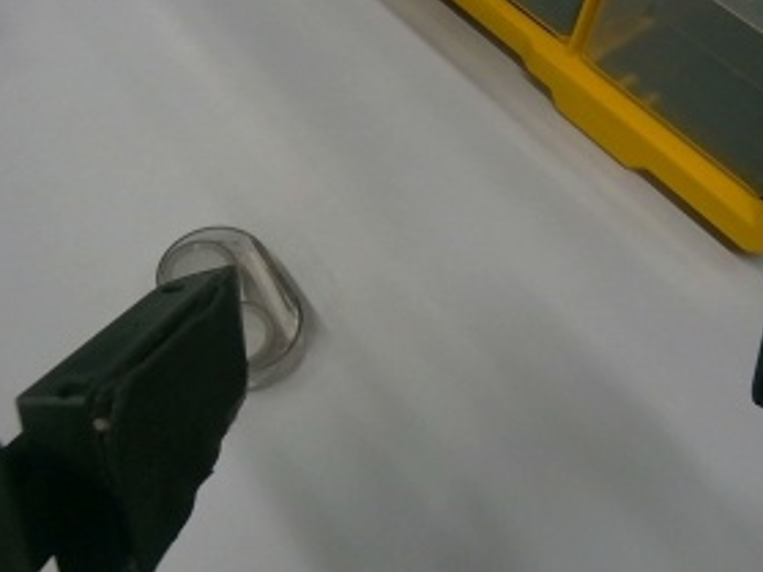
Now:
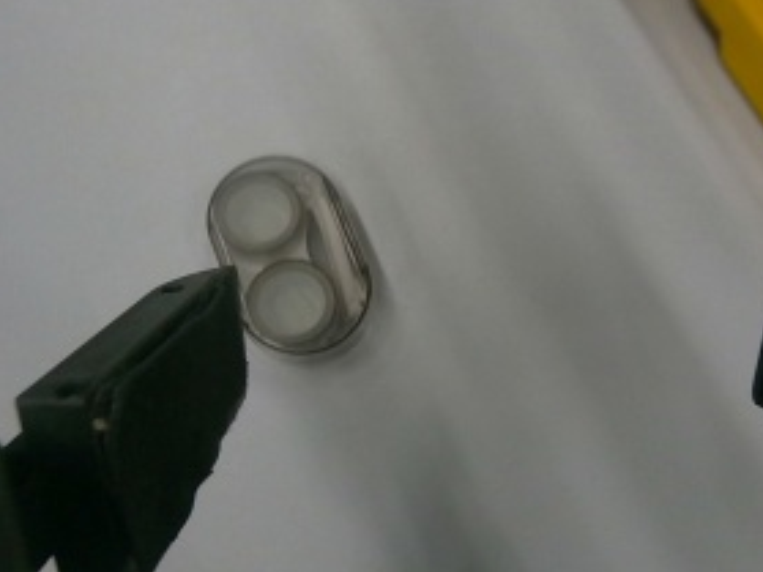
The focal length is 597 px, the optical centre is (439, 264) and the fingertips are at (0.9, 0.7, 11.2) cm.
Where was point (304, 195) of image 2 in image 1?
[238, 254]
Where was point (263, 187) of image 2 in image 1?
[203, 251]
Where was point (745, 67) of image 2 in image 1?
[574, 109]
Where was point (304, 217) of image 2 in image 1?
[240, 270]
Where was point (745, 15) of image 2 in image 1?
[562, 72]
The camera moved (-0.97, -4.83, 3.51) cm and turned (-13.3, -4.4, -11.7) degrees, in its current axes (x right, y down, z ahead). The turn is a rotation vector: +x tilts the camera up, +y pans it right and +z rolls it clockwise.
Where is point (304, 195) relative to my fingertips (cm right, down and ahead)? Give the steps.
In image 1: (238, 254)
Lens distortion: small
Without the rotation = (238, 254) rotated by (13.3, 4.4, 11.7) degrees = (302, 78)
Parallax in y = 78 - 195 = -117 px
Pixels from centre = 78 - 264 = -186 px
Depth = (focal length × move down - pixels from centre × move ahead) / parallax = (597 × (-4.83) - (-186) × 3.51) / (-117) = (-2883.51 - (-652.86)) / (-117) = -2230.65 / (-117) = 19.1 cm
Right of the camera = (x - centre x) × depth / focal length = (304 - 439) × 19.1 / 597 = -4.3 cm
Down from the camera = (y - centre y) × depth / focal length = (195 - 264) × 19.1 / 597 = -2.2 cm
From the fingertips = (right, down, depth) - fingertips = (-4.3, -2.2, 19.1) - (0.9, 0.7, 11.2) = (-5.2, -2.9, 7.9) cm
If I closed now, would that point be between the fingertips? no
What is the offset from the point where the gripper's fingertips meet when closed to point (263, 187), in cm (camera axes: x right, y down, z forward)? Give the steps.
In image 1: (203, 251)
Lens distortion: small
Without the rotation = (203, 251) rotated by (13.3, 4.4, 11.7) degrees = (268, 68)
Parallax in y = 68 - 187 = -119 px
Pixels from centre = 68 - 264 = -196 px
Depth = (focal length × move down - pixels from centre × move ahead) / parallax = (597 × (-4.83) - (-196) × 3.51) / (-119) = (-2883.51 - (-687.96)) / (-119) = -2195.55 / (-119) = 18.5 cm
Right of the camera = (x - centre x) × depth / focal length = (263 - 439) × 18.5 / 597 = -5.5 cm
Down from the camera = (y - centre y) × depth / focal length = (187 - 264) × 18.5 / 597 = -2.4 cm
From the fingertips = (right, down, depth) - fingertips = (-5.5, -2.4, 18.5) - (0.9, 0.7, 11.2) = (-6.4, -3.1, 7.3) cm
If I closed now, would that point be between the fingertips? no
